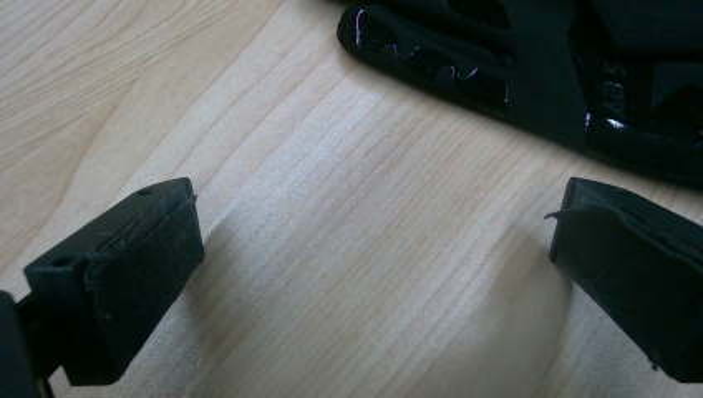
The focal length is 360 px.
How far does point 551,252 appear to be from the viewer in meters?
0.095

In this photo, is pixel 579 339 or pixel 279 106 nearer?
pixel 579 339

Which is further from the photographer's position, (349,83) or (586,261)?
(349,83)

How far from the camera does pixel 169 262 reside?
7.3 cm

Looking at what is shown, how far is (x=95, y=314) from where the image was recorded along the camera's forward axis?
54 millimetres

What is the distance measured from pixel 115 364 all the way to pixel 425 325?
0.215ft

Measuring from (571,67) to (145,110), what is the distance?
13.1 cm

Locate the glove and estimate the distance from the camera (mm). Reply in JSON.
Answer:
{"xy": [529, 75], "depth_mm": 106}

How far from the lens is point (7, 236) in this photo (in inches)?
3.86

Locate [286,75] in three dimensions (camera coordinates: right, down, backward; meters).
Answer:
(-0.022, -0.041, -0.119)

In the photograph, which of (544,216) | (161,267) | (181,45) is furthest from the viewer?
(181,45)

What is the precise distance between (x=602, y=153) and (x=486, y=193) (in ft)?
0.121

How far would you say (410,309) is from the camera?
9.2 centimetres

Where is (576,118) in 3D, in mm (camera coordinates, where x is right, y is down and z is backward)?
(66, -24, -105)

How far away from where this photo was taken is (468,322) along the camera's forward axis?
0.091m

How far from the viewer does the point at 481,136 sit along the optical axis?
0.362 feet

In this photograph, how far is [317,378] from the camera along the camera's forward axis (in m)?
0.086

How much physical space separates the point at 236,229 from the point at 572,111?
102 millimetres
